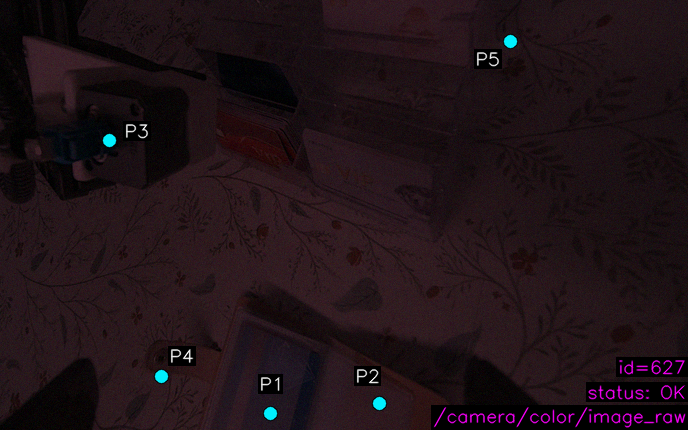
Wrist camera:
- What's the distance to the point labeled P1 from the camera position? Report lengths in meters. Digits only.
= 0.236
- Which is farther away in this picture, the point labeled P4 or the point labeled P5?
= point labeled P4
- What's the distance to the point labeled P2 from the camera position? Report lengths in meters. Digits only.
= 0.213
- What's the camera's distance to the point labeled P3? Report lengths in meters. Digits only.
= 0.118
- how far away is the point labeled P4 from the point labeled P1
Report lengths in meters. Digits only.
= 0.118
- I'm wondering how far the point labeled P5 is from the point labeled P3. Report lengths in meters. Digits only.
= 0.248
